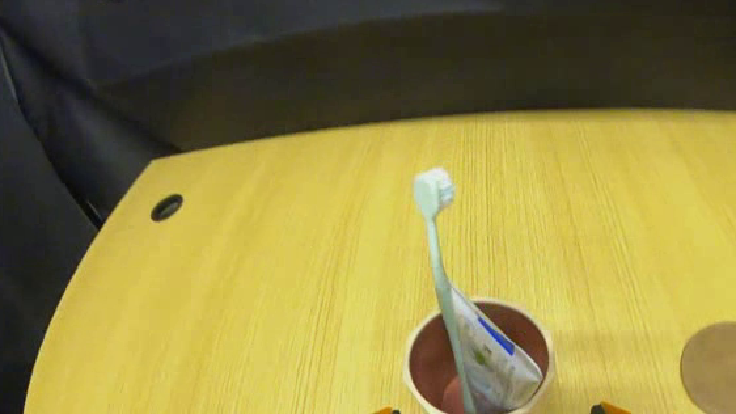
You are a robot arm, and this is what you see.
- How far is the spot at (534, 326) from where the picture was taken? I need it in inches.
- Estimated at 6.9 inches.
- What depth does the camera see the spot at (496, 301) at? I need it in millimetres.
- Its depth is about 191 millimetres.
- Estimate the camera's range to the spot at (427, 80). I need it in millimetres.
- The camera is 450 millimetres from the spot at (427, 80).
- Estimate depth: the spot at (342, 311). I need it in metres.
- 0.321 metres or so.
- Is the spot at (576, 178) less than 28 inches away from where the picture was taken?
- Yep
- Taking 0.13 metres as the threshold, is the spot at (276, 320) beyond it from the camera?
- Yep
